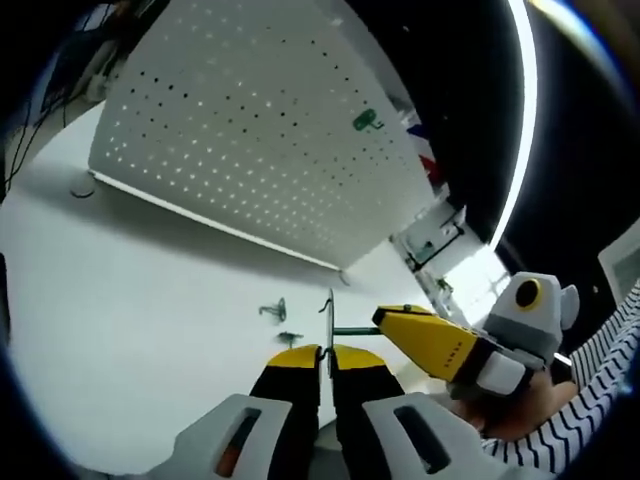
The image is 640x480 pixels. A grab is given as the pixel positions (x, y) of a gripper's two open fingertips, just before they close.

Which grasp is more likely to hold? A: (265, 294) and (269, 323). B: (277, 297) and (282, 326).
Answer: B

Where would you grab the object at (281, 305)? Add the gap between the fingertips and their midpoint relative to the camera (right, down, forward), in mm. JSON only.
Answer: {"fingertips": [[267, 309], [290, 313]], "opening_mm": 52, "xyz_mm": [-74, 115, 347]}

